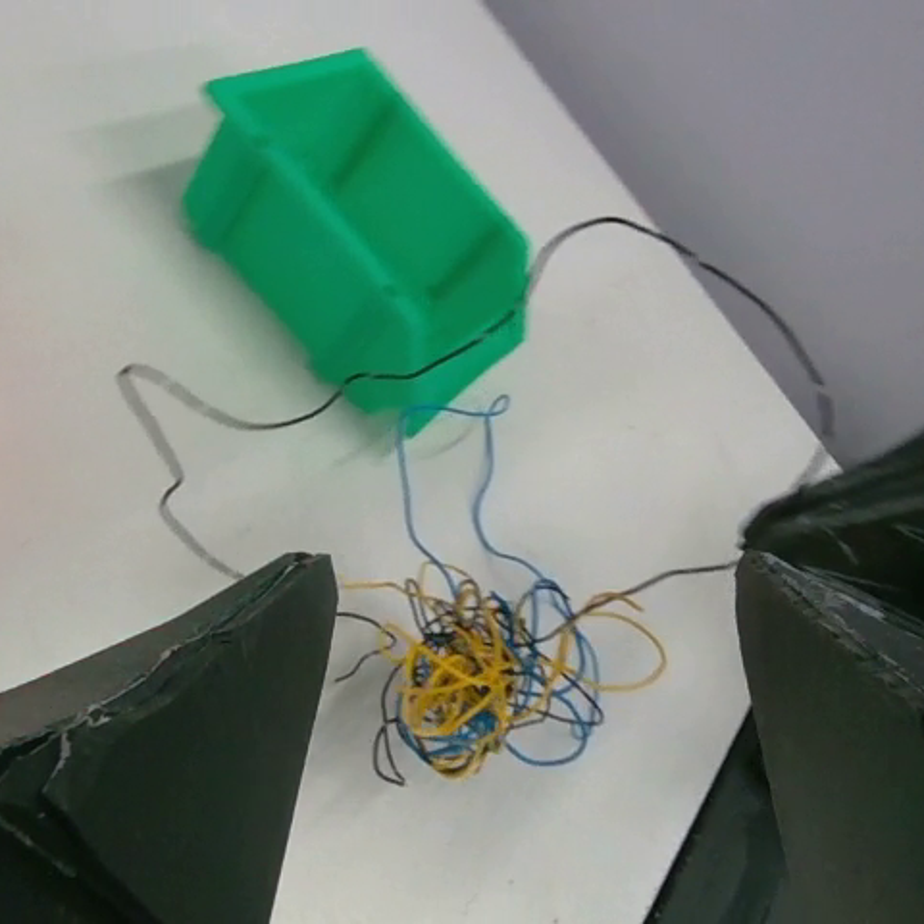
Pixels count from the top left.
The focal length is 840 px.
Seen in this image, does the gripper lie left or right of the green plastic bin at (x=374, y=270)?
right
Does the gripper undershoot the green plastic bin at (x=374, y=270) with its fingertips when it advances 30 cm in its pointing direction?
no
